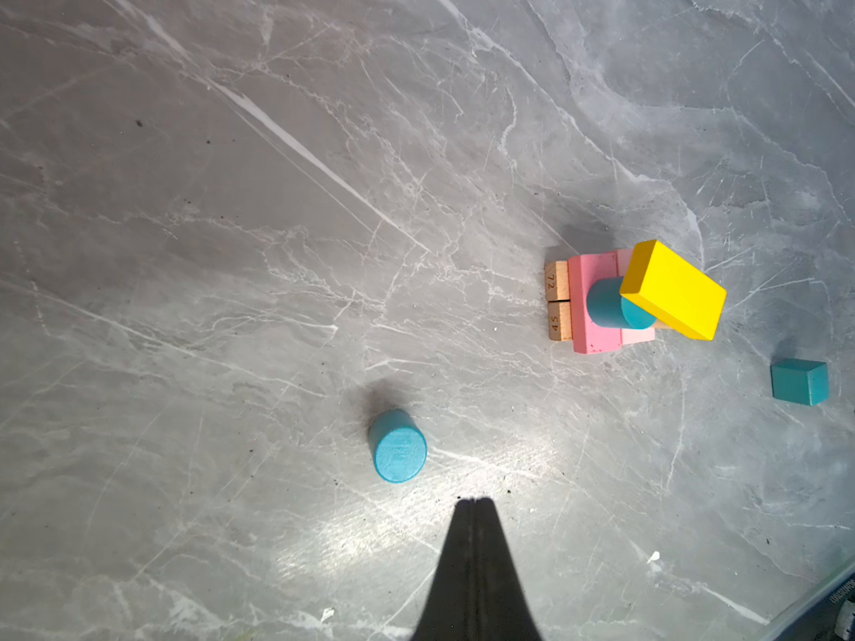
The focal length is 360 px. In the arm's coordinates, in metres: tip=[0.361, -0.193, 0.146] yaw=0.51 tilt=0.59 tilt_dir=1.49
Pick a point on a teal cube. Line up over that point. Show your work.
Teal cube: at (800, 377)
Going straight down, the gripper lands at: (400, 417)
Offset right in the image ≈ 0.354 m
Offset up in the image ≈ -0.001 m
Image right, in the arm's axes = (cos(yaw), sin(yaw)) = (cos(0.51), sin(0.51)) = (0.873, 0.488)
Image up, in the arm's axes = (-sin(yaw), cos(yaw)) = (-0.488, 0.873)
Move = offset right × image right + offset up × image up = 0.354 × (0.873, 0.488) + (-0.001) × (-0.488, 0.873) = (0.310, 0.172) m
Target = tip + move = (0.361, -0.193) + (0.310, 0.172) = (0.671, -0.021) m
Distance to move = √(0.310² + 0.172²) = 0.355 m
Lined up already (within 0.02 m)? 0.355 ≥ 0.02, so no
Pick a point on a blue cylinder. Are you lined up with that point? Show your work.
Blue cylinder: at (611, 310)
Going straight down, the gripper lands at: (400, 417)
Offset right in the image ≈ 0.117 m
Offset up in the image ≈ 0.054 m
Image right, in the arm's axes = (cos(yaw), sin(yaw)) = (cos(0.51), sin(0.51)) = (0.873, 0.488)
Image up, in the arm's axes = (-sin(yaw), cos(yaw)) = (-0.488, 0.873)
Move = offset right × image right + offset up × image up = 0.117 × (0.873, 0.488) + 0.054 × (-0.488, 0.873) = (0.076, 0.104) m
Target = tip + move = (0.361, -0.193) + (0.076, 0.104) = (0.437, -0.089) m
Distance to move = √(0.076² + 0.104²) = 0.129 m
Lined up (within 0.02 m)? 0.129 ≥ 0.02, so no
